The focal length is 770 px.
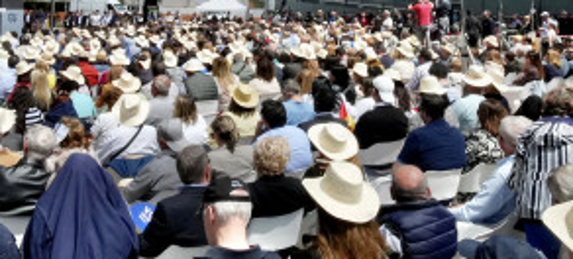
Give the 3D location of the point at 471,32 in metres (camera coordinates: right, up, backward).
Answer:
(5.77, 3.05, -24.51)

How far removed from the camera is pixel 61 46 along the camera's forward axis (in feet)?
60.0

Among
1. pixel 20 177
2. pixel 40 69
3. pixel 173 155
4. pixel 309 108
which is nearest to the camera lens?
pixel 20 177

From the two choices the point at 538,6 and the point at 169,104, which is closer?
the point at 169,104

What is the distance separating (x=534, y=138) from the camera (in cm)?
502

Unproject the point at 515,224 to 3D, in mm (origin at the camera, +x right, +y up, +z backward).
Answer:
(1421, -594, -4930)

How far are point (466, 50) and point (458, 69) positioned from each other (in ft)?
23.2

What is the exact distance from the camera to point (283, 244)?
16.3ft

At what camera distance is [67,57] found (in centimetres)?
1359

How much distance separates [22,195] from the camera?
467 cm

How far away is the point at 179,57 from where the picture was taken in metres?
15.5

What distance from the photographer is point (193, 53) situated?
1523cm

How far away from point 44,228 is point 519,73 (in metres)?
10.1

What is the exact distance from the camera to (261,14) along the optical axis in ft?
173

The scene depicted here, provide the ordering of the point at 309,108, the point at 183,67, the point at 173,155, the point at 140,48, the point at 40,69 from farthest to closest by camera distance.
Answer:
1. the point at 140,48
2. the point at 183,67
3. the point at 40,69
4. the point at 309,108
5. the point at 173,155

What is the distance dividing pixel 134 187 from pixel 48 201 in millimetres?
1528

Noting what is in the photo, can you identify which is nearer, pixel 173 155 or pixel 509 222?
pixel 509 222

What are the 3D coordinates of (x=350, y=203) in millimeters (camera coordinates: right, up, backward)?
(299, -350, -3687)

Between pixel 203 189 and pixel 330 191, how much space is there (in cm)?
94

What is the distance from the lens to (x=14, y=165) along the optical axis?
4961 millimetres

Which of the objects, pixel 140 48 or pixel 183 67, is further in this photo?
pixel 140 48

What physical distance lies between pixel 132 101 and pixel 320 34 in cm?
1489

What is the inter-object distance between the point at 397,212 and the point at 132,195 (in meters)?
2.20
